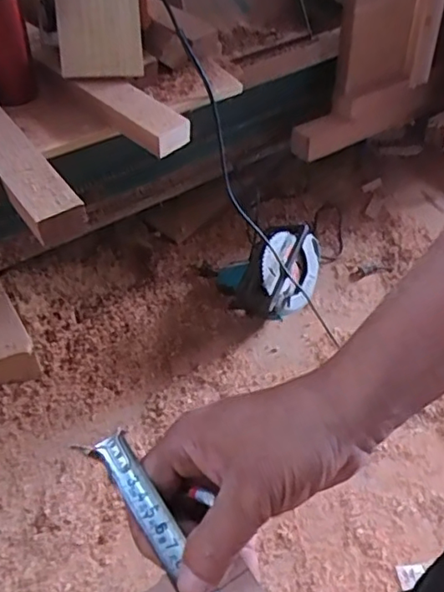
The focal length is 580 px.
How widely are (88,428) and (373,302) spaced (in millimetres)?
809

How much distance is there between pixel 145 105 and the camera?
3.391ft

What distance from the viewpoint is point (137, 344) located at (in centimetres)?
137.6

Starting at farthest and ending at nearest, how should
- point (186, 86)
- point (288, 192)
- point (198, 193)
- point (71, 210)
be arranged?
point (288, 192)
point (198, 193)
point (186, 86)
point (71, 210)

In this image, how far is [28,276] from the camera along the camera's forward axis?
4.424 feet

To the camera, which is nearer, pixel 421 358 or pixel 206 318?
pixel 421 358

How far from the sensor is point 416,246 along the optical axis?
5.613 ft

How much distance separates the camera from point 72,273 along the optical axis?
144.1 centimetres

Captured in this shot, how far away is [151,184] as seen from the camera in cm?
153.7

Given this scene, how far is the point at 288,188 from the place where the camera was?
1.97 metres

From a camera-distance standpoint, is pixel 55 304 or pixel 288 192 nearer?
pixel 55 304

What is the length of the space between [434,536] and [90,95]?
1083mm

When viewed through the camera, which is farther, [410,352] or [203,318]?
[203,318]

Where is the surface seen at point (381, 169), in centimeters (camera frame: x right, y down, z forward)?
(55.5, -44.1, 203.3)

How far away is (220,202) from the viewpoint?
1.69 metres

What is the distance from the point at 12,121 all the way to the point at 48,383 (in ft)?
1.89

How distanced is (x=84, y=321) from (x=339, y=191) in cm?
95.1

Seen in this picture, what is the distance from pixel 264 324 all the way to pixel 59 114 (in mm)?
721

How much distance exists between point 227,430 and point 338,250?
146.4cm

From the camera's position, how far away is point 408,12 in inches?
61.76

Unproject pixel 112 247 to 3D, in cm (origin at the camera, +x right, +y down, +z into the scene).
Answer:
(-28.9, -12.9, 153.3)

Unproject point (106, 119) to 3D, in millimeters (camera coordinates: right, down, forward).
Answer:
(-203, -310, 1024)

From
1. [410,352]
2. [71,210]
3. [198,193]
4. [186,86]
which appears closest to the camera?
[410,352]
